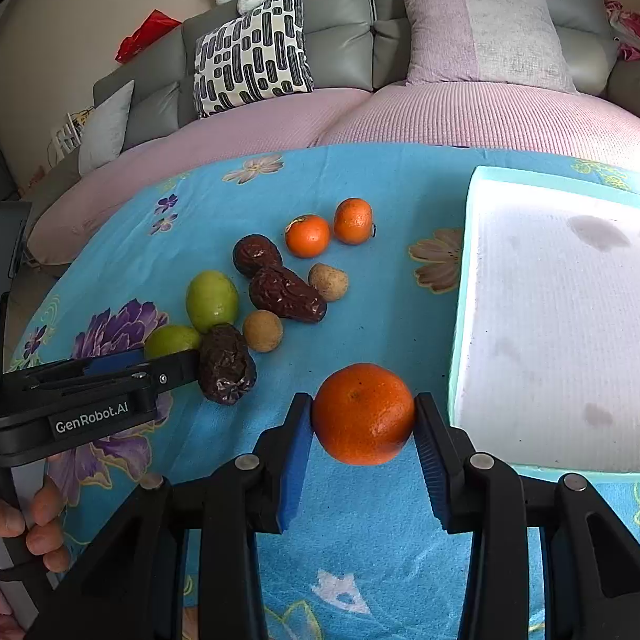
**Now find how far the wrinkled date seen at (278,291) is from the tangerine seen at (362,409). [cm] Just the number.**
11.4

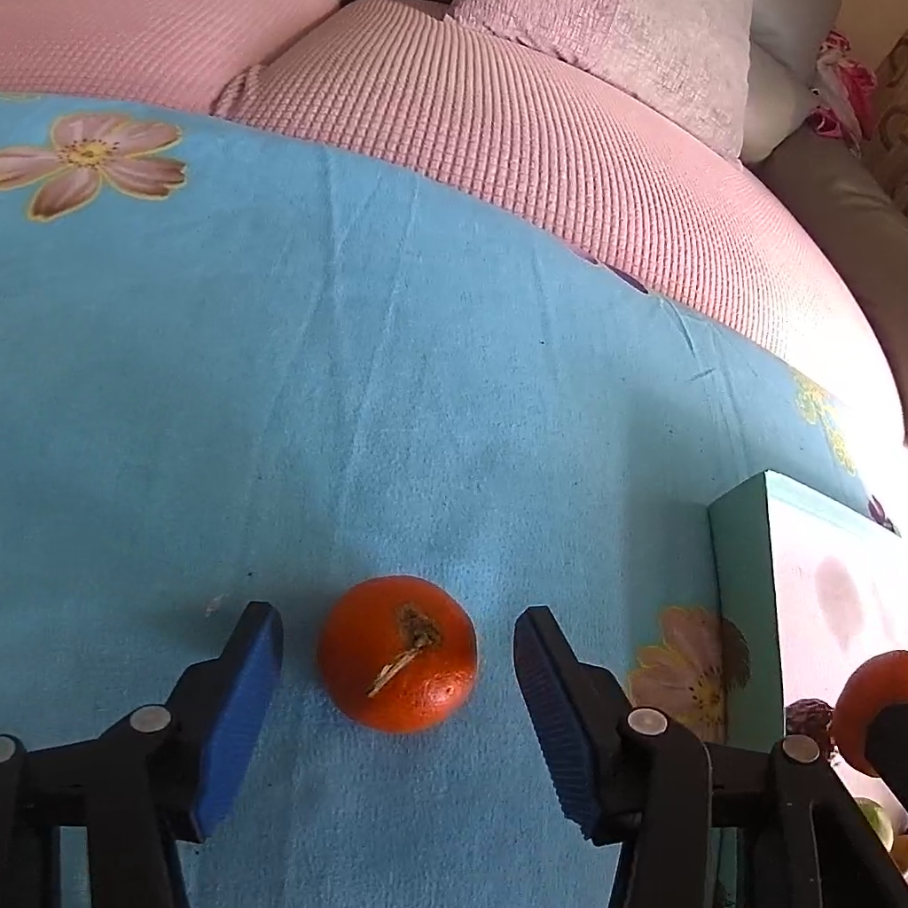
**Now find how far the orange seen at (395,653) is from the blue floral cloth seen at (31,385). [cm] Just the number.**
11.8

